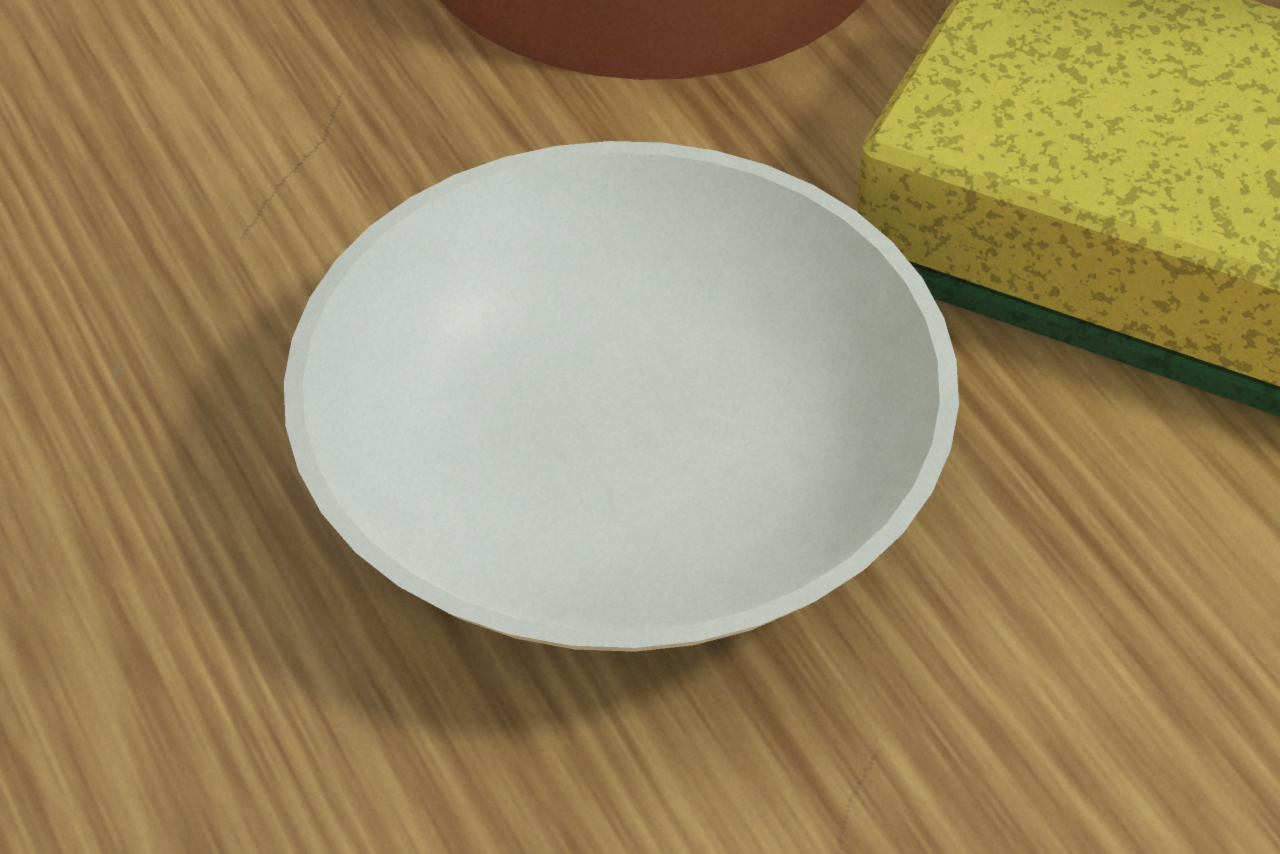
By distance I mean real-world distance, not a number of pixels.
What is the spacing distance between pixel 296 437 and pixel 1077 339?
0.447 ft

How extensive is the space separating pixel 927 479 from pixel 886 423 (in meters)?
0.02

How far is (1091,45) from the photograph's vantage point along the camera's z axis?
415 mm

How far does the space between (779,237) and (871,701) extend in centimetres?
8.6

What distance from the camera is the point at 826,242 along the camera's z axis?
1.313ft

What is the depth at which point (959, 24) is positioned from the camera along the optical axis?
0.42m

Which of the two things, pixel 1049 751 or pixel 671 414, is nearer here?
pixel 1049 751

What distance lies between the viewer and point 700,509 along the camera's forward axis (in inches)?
15.07

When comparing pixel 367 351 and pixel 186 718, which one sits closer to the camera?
pixel 186 718

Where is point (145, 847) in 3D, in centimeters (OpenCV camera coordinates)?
(-7.3, 6.2, 34.7)

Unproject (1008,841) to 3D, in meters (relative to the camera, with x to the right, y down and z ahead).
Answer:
(0.054, 0.061, 0.348)

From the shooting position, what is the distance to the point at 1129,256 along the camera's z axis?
15.32 inches

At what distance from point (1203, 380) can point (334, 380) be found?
0.480 ft

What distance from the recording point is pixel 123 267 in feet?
1.39

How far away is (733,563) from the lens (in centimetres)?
37.5

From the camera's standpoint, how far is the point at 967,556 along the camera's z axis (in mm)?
382

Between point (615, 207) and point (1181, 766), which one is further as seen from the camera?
point (615, 207)
